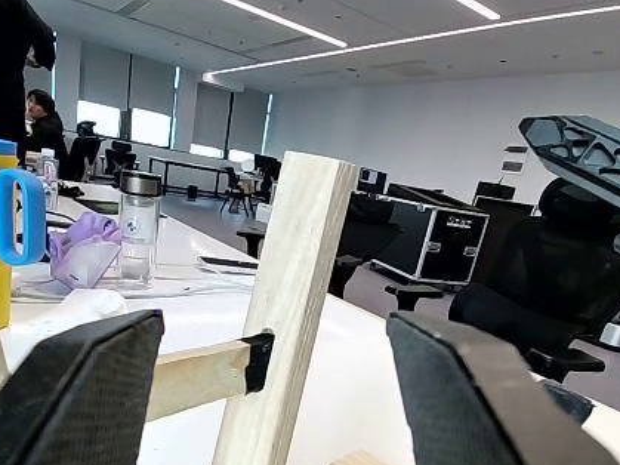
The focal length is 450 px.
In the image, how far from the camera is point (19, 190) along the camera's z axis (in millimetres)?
466

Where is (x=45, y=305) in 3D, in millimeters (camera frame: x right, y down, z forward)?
(-361, 98, 574)

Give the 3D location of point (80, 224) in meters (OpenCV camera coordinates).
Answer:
(-0.374, -0.014, 0.709)

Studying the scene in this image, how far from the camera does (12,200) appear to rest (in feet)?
1.524

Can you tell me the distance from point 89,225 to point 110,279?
0.093 metres

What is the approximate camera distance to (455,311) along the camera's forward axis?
1.615 m

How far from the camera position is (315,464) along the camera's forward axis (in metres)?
0.349

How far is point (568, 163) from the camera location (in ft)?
0.780

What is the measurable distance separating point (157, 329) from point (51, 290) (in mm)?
642

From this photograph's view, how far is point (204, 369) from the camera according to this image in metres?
0.185

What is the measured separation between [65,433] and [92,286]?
26.41 inches

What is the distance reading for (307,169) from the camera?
0.226m

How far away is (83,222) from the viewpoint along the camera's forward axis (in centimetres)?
71.2

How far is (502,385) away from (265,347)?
0.157 meters

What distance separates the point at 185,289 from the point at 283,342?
23.17 inches

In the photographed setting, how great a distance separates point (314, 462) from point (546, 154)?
276 millimetres

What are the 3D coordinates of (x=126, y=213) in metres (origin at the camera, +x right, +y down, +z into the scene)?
(-0.302, -0.031, 0.722)

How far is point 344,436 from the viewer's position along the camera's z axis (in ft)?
1.311
